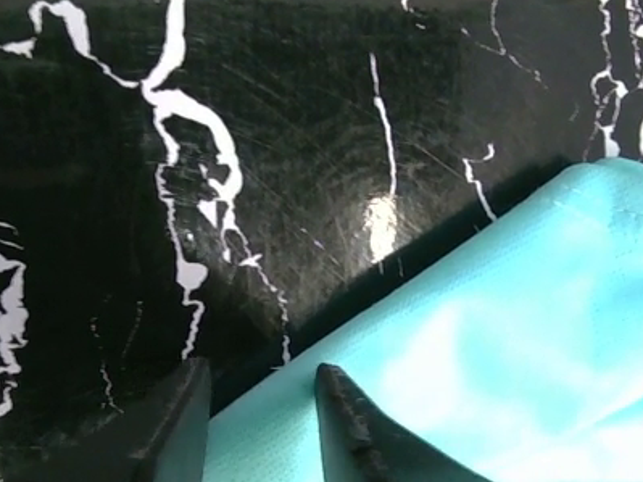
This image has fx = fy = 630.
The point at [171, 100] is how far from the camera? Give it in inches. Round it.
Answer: 5 in
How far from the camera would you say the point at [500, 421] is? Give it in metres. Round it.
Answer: 0.17 m
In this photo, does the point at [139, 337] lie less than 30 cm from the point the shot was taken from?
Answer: yes
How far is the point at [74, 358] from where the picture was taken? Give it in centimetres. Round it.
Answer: 14 cm
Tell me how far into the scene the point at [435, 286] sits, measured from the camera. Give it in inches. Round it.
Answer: 6 in
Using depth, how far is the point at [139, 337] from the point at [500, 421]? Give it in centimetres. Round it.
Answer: 10 cm
